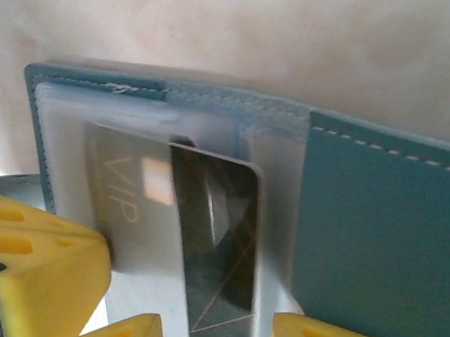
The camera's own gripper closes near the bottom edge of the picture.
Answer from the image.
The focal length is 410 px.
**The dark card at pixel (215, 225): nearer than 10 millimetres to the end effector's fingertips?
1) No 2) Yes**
1)

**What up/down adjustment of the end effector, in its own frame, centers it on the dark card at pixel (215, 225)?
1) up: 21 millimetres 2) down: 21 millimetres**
1)

